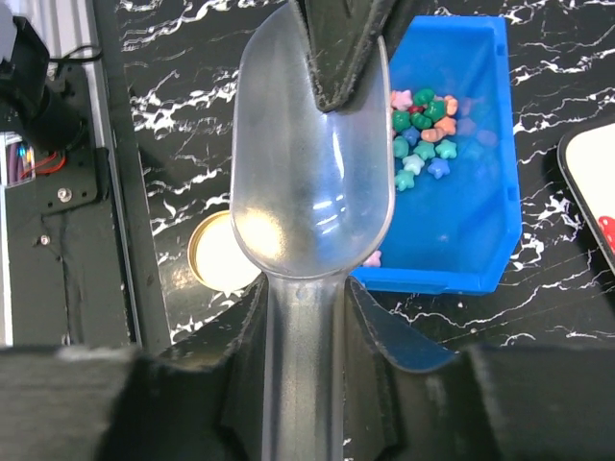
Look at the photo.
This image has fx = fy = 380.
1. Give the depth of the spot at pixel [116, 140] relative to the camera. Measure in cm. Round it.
45 centimetres
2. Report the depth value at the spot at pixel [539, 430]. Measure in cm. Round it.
3 centimetres
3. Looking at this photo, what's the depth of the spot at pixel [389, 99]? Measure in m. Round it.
0.14 metres
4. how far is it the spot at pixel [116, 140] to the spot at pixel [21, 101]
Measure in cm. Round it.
12 centimetres
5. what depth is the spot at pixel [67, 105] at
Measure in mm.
426 millimetres
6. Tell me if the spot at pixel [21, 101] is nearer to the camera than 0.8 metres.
Yes
